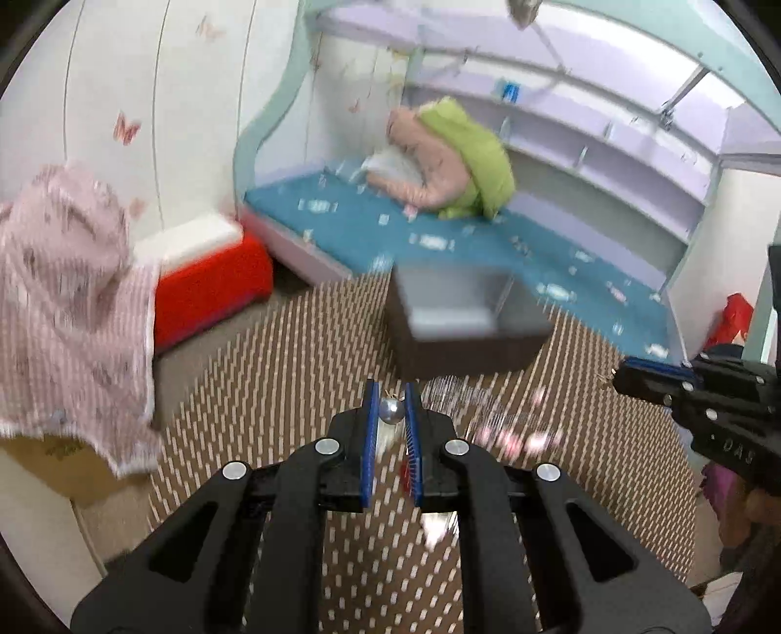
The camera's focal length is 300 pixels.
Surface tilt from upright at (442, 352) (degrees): 2
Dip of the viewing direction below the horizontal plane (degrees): 41
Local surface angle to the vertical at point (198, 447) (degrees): 90
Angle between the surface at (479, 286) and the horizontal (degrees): 1
